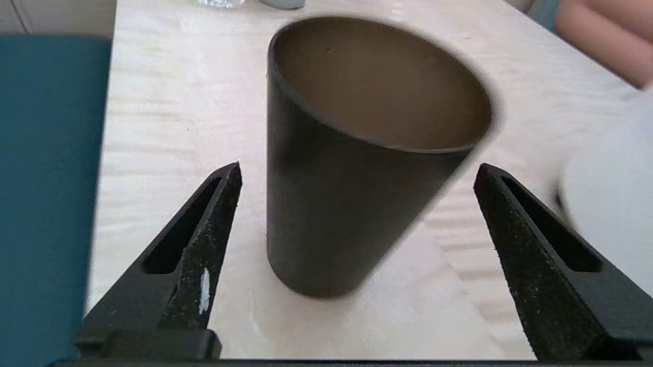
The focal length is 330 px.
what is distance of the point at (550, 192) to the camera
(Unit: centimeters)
26.2 centimeters.
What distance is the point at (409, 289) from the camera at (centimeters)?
18.0 centimeters.
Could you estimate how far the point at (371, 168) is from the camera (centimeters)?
9.8 centimeters.
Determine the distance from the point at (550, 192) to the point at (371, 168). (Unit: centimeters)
23.3 centimeters.
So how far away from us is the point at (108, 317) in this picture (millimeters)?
66 millimeters.
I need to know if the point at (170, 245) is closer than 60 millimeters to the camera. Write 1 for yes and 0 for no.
0
